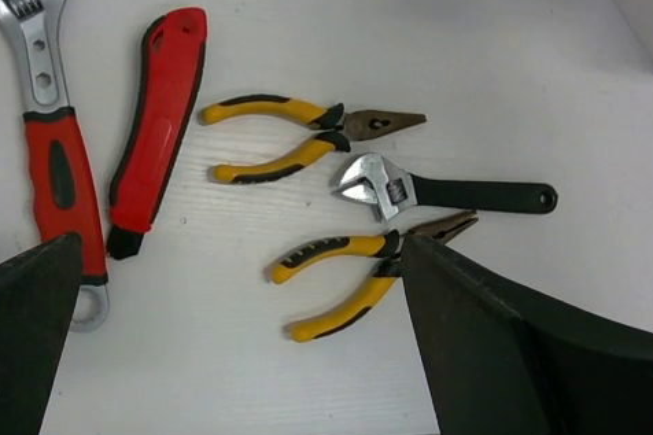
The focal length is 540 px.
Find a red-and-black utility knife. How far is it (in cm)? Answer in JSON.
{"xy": [159, 132], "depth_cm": 32.0}
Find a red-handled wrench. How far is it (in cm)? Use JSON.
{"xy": [44, 120], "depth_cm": 30.7}
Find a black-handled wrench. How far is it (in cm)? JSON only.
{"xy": [441, 190], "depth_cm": 38.8}
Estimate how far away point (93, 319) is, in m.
0.32
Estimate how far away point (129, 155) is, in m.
0.32
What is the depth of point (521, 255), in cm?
41.3
